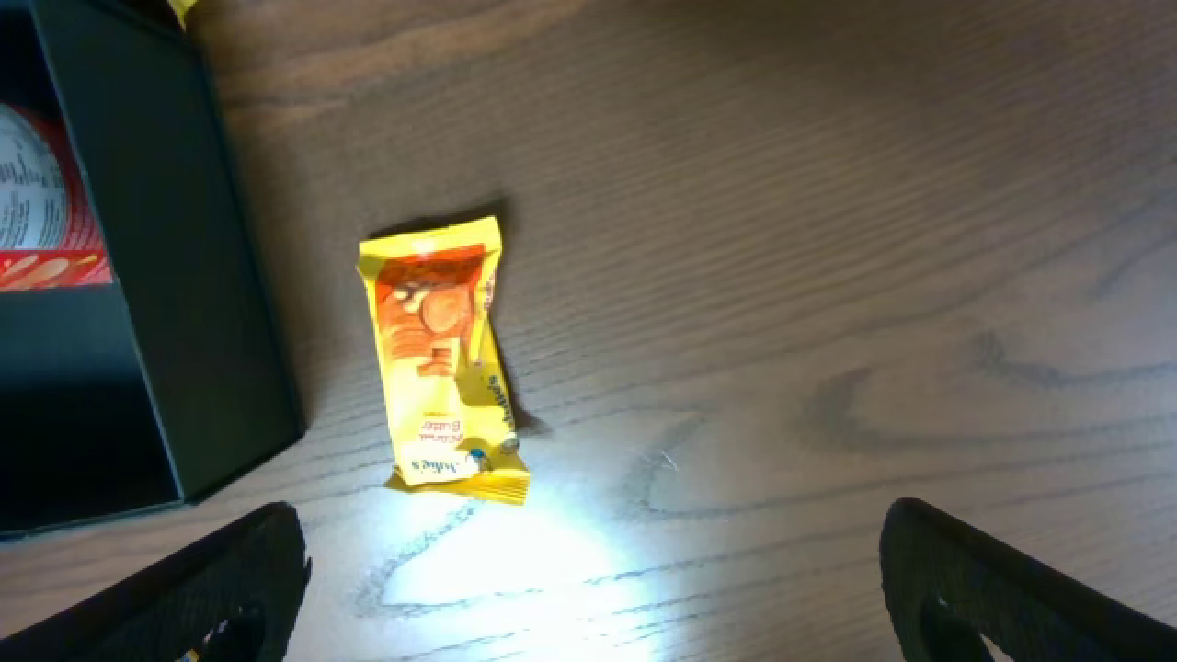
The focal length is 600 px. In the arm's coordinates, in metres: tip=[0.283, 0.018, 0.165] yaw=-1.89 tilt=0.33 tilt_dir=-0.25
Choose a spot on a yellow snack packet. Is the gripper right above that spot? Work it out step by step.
Yellow snack packet: pixel (427, 269)
Where the gripper would land: (595, 367)
Offset right in the picture: about -0.069 m
Offset up in the picture: about 0.044 m
Picture right, in the arm's axes = (cos(yaw), sin(yaw)) = (cos(-1.89), sin(-1.89)) = (-0.314, -0.949)
Picture up, in the arm's axes = (-sin(yaw), cos(yaw)) = (0.949, -0.314)
Move = offset right * picture right + offset up * picture up = -0.069 * (-0.314, -0.949) + 0.044 * (0.949, -0.314) = (0.063, 0.052) m
Target = tip + move = (0.283, 0.018) + (0.063, 0.052) = (0.346, 0.070) m
Distance to move = sqrt(0.063^2 + 0.052^2) = 0.082 m
Lined up (within 0.02 m)? 0.082 >= 0.02, so no
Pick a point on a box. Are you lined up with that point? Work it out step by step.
Box: pixel (133, 420)
Where the gripper would land: (595, 367)
Offset right in the picture: about -0.218 m
Offset up in the picture: about -0.026 m
Picture right, in the arm's axes = (cos(yaw), sin(yaw)) = (cos(-1.89), sin(-1.89)) = (-0.314, -0.949)
Picture up, in the arm's axes = (-sin(yaw), cos(yaw)) = (0.949, -0.314)
Move = offset right * picture right + offset up * picture up = -0.218 * (-0.314, -0.949) + (-0.026) * (0.949, -0.314) = (0.044, 0.215) m
Target = tip + move = (0.283, 0.018) + (0.044, 0.215) = (0.327, 0.233) m
Distance to move = sqrt(0.044^2 + 0.215^2) = 0.219 m
Lined up (within 0.02 m)? 0.219 >= 0.02, so no
